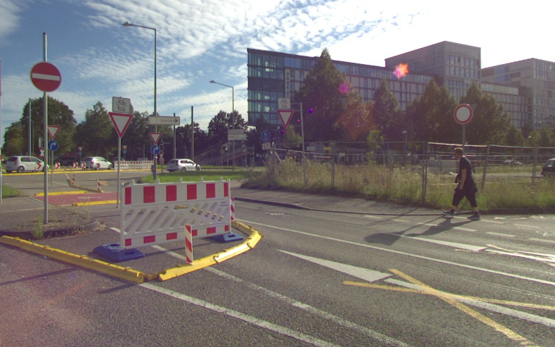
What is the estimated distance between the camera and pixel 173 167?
3577 cm

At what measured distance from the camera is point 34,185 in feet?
68.4

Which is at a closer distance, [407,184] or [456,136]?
[407,184]

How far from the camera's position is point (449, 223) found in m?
9.47

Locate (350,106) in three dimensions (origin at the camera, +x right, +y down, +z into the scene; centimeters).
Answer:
(837, -747, 4578)

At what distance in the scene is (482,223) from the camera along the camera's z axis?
9654mm

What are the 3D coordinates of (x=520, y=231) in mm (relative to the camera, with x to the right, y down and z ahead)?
(5017, 1149, 8719)

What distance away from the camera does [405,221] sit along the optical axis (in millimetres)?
9877

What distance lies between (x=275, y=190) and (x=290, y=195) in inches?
86.3

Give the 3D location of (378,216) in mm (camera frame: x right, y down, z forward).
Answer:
(2615, 1089, 10579)

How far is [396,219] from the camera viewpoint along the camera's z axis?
33.6 feet

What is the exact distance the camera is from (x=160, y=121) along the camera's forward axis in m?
24.4

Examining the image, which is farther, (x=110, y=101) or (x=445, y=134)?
(x=445, y=134)

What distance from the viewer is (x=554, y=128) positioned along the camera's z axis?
82273mm

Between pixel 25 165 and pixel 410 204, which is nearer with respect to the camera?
pixel 410 204

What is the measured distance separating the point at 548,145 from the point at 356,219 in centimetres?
8017

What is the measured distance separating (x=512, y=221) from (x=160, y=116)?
65.5 ft

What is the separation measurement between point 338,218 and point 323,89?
3821cm

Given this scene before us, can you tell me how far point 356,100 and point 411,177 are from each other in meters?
34.7

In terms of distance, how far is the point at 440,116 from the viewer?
5717 cm

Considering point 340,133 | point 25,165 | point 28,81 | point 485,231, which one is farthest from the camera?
point 340,133

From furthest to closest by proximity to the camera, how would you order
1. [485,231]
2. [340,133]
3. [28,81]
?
1. [340,133]
2. [485,231]
3. [28,81]

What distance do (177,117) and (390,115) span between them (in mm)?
36836
